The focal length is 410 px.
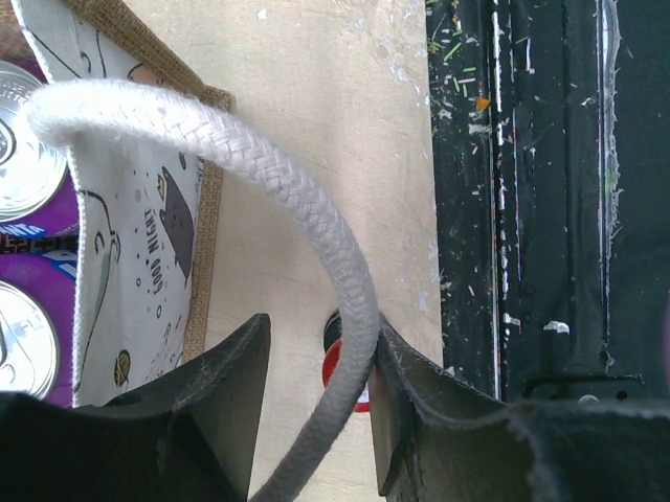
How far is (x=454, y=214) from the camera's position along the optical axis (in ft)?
0.877

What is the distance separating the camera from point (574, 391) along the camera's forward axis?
247 mm

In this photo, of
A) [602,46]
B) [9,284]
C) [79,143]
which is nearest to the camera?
[79,143]

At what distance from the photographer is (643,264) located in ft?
0.794

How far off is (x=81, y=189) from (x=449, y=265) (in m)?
0.217

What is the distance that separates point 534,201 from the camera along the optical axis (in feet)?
0.804

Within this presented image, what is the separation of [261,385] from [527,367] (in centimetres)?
18.6

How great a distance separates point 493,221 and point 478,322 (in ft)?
0.224

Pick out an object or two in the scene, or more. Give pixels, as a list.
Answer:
- red-topped can (330, 364)

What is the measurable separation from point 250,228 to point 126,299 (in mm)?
118

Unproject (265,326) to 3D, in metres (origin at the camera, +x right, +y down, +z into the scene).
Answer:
(-0.027, 0.026, 0.146)

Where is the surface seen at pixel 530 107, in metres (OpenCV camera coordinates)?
(0.113, -0.088, 0.241)

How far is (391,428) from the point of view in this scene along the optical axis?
9.6 centimetres

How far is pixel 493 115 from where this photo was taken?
250 mm

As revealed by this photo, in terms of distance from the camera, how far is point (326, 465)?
0.263 m

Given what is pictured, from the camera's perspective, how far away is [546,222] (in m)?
0.246

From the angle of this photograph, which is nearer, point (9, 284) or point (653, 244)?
point (9, 284)

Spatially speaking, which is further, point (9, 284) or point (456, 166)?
point (456, 166)
